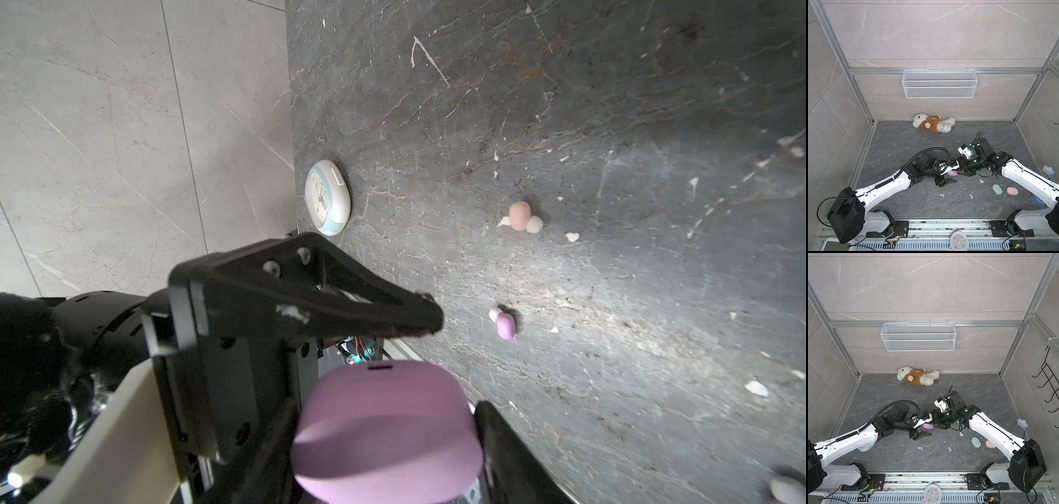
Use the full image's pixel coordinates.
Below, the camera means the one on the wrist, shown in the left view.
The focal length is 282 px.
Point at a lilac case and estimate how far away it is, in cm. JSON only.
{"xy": [383, 405], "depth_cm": 8.5}
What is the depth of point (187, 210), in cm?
57.6
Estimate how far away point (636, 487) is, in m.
0.201
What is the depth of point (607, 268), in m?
0.191
